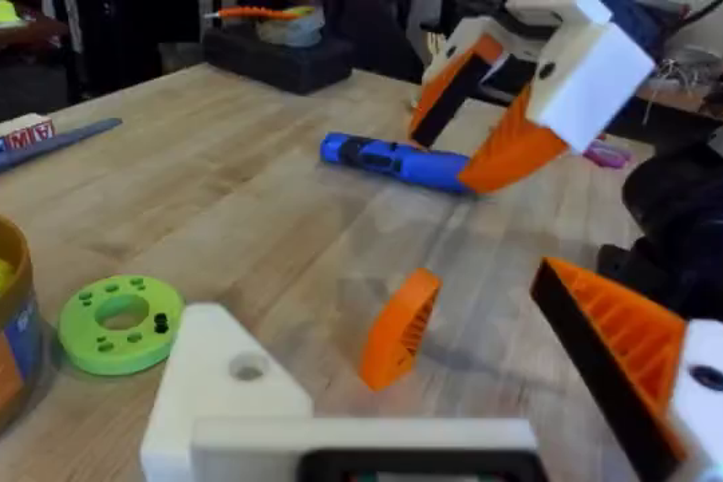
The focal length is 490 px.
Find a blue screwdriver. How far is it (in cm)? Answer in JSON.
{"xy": [402, 159], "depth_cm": 58.4}
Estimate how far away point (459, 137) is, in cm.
74.7
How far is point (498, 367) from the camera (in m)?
0.379
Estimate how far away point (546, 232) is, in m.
0.547
